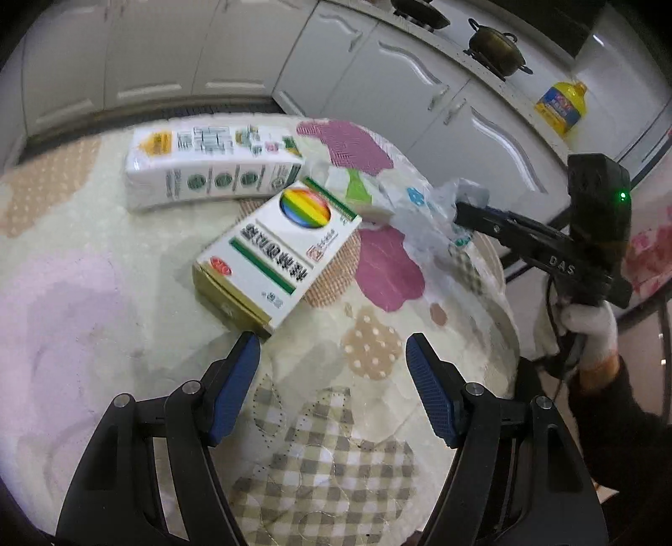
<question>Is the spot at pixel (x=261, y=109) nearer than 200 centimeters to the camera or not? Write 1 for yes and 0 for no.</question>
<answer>1</answer>
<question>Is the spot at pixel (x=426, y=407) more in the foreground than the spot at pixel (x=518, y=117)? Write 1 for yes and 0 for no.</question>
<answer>1</answer>
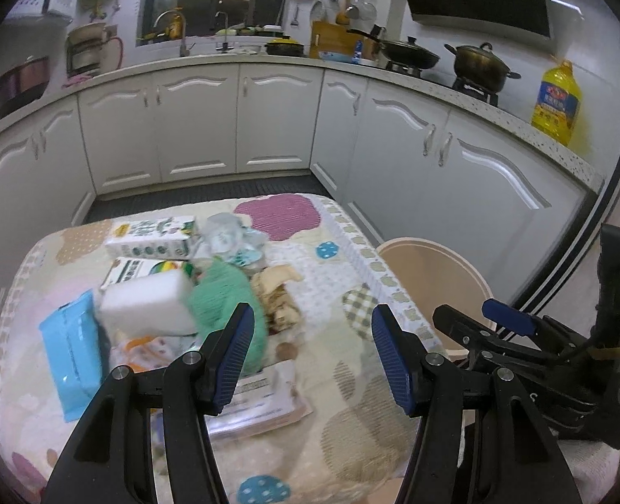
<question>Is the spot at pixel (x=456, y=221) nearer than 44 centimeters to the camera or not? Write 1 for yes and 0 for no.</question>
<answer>0</answer>
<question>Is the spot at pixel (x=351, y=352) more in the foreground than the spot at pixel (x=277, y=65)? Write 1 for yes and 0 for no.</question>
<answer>1</answer>
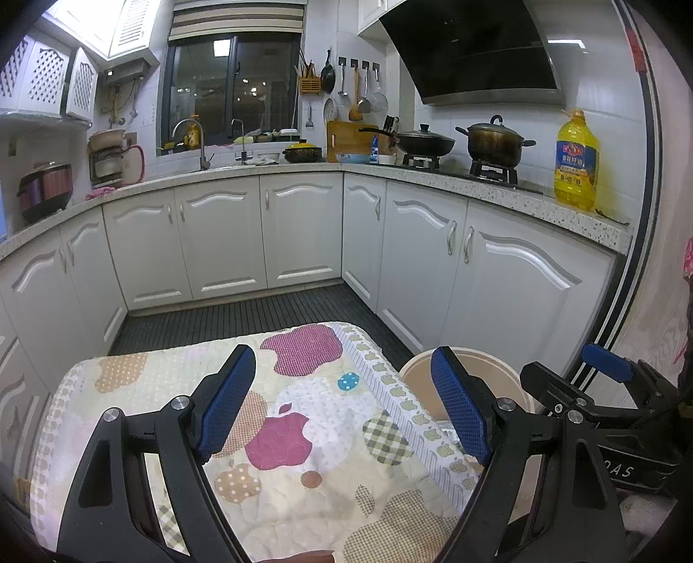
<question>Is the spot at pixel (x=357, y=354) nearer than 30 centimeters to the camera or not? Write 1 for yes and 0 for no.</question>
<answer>0</answer>
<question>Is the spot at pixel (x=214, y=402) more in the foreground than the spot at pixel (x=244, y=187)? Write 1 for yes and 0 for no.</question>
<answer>1</answer>
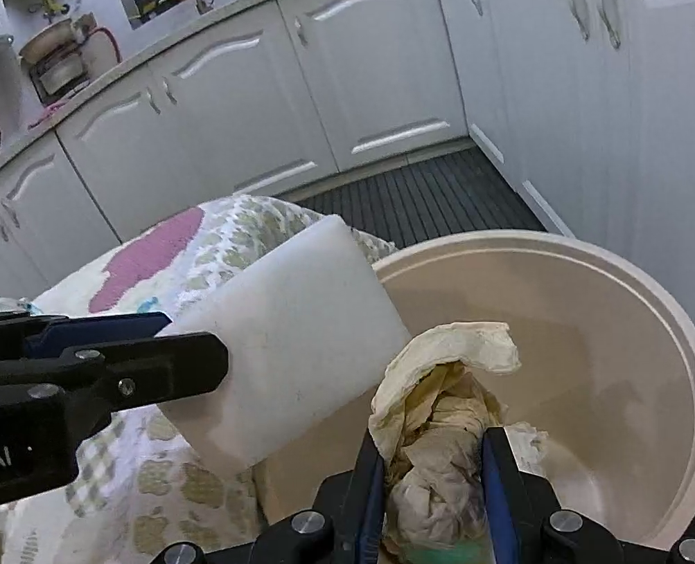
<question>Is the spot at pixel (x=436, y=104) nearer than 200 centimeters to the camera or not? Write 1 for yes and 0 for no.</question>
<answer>1</answer>
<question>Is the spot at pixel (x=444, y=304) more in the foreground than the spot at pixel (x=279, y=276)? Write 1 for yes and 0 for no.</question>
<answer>0</answer>
